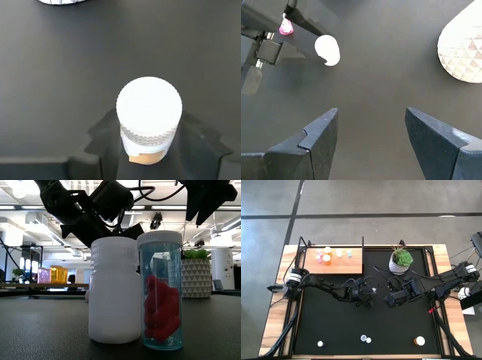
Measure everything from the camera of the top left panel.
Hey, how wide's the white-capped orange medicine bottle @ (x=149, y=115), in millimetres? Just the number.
28
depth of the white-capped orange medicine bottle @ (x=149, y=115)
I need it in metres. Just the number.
0.090
